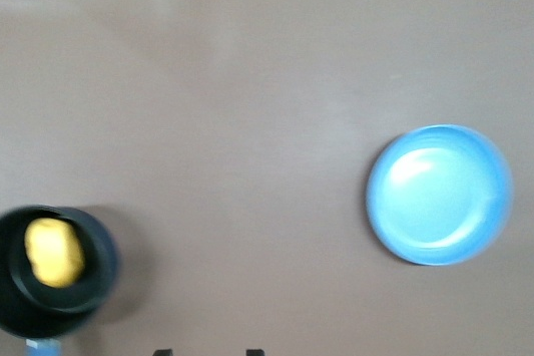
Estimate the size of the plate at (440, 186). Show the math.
Physical span: about 20.6 cm
Opposite edges: (367, 194), (511, 194)
Span in the image = 511 - 367 = 144 px
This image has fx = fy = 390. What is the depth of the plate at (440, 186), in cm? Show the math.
Distance from the camera = focal length * physical span / span in the image = 390 * 20.6 / 144 = 55.8 cm
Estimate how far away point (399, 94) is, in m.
0.547
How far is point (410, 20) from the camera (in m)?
0.538
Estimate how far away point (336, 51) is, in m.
0.540
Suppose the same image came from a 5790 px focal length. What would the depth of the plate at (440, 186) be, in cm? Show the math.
Distance from the camera = focal length * physical span / span in the image = 5790 * 20.6 / 144 = 828.3 cm
